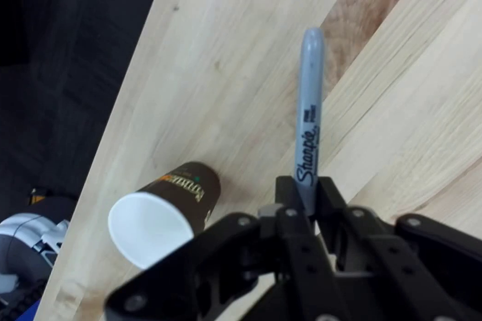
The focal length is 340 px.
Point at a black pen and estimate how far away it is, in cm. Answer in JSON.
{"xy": [309, 110], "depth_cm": 15.8}
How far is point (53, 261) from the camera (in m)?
1.541
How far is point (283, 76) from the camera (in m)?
0.325
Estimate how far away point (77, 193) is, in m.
1.824
